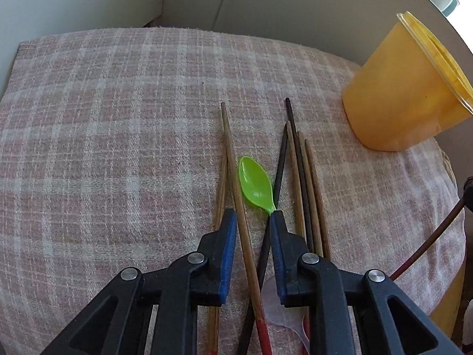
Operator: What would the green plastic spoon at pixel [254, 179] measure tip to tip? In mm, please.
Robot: 41 mm
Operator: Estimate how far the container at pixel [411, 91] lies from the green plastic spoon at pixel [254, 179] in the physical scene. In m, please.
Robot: 0.159 m
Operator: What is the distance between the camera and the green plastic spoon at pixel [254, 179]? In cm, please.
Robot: 16.5 cm
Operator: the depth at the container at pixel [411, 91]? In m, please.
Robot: 0.149 m
